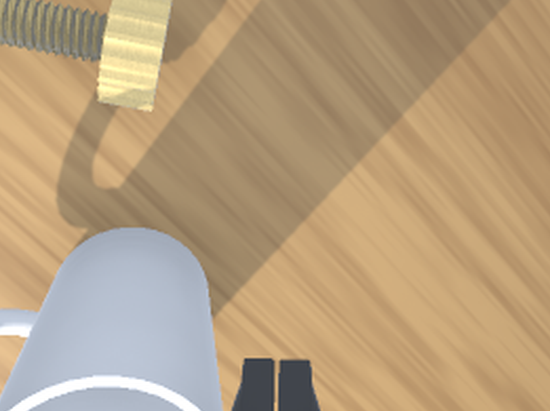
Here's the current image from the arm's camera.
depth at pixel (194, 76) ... 25.4 cm
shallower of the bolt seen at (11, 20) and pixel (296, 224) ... the bolt seen at (11, 20)
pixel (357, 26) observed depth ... 25.8 cm
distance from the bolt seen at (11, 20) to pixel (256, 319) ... 17.0 cm
